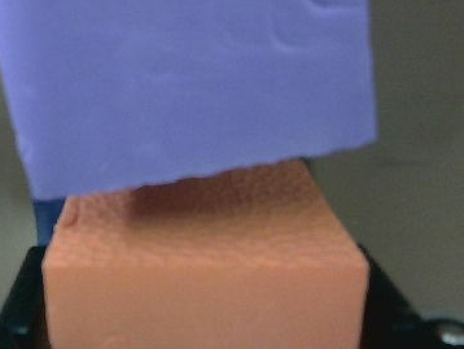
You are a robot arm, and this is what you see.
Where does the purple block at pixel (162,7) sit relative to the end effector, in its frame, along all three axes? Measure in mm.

left: 9mm, then up: 68mm, then back: 54mm

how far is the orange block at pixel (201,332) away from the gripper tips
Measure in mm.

50mm

